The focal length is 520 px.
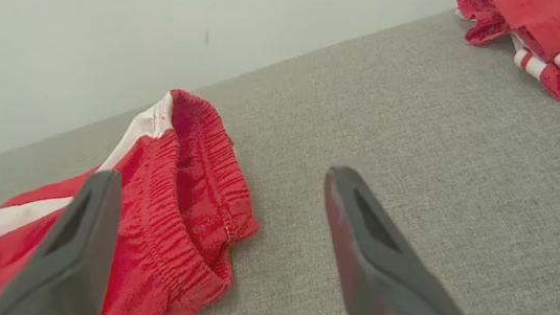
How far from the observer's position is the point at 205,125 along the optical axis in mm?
281

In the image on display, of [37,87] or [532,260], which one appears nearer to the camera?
[532,260]

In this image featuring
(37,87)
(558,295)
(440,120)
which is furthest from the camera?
(37,87)

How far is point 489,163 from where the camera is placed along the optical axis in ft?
0.841

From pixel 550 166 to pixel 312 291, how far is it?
0.123m

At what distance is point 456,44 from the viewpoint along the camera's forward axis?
0.376 metres

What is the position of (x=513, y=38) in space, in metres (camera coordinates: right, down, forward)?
(0.145, -0.074, 0.333)

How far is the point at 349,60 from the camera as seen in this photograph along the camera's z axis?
0.419 m

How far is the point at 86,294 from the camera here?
84 millimetres

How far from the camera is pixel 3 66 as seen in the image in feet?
2.102

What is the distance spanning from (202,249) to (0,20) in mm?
539

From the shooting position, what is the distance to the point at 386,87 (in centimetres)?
34.8

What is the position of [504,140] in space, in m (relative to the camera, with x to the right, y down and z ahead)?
(0.112, -0.008, 0.267)

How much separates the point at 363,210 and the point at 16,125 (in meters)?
0.694

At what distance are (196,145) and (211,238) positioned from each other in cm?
6.1

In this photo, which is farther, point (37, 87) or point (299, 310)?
point (37, 87)

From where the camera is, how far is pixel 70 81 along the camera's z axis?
653mm

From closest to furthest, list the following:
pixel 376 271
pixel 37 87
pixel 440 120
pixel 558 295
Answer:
pixel 376 271 < pixel 558 295 < pixel 440 120 < pixel 37 87

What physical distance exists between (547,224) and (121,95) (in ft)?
1.826

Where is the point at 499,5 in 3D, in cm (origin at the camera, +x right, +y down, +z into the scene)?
(13.5, -9.4, 33.0)

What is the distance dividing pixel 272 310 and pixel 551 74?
19.2 cm

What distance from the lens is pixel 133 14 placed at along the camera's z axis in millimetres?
616

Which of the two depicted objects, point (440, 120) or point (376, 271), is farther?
point (440, 120)
